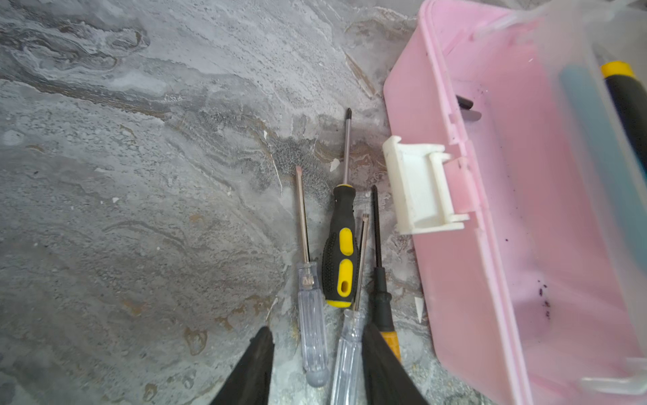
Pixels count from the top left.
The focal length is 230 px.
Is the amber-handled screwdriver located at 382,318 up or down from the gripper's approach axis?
You'd move down.

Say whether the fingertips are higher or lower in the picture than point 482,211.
In the picture, the fingertips appear lower than point 482,211.

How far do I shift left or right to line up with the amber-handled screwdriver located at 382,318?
It comes to 0.049 m to the right.

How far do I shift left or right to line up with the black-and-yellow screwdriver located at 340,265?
It comes to 0.017 m to the right.

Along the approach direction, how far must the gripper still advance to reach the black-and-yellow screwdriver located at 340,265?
Estimated 0.062 m.

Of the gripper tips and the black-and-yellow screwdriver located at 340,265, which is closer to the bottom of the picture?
The gripper tips are closer to the bottom edge than the black-and-yellow screwdriver located at 340,265.

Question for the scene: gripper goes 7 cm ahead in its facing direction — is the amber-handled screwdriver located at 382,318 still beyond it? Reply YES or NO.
NO

